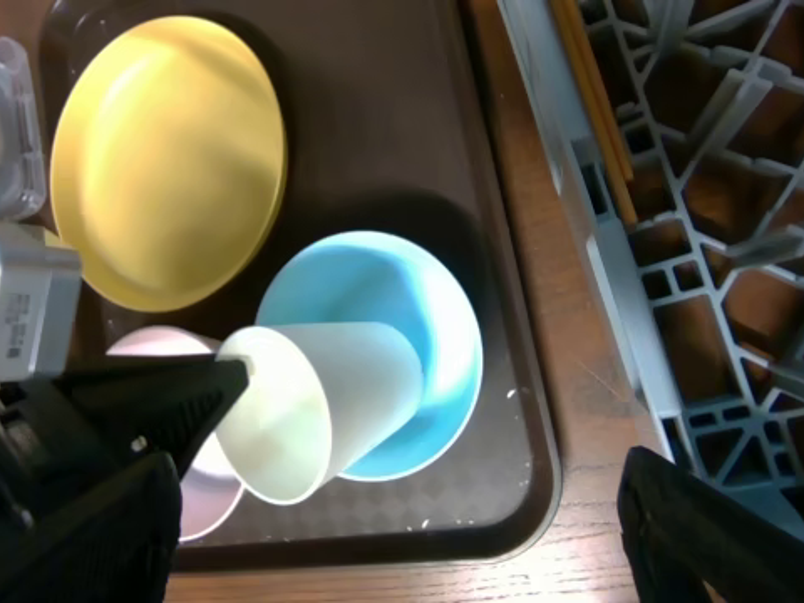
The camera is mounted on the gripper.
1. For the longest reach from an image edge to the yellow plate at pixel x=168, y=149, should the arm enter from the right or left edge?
right
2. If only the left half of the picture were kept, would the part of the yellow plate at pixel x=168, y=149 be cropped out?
no
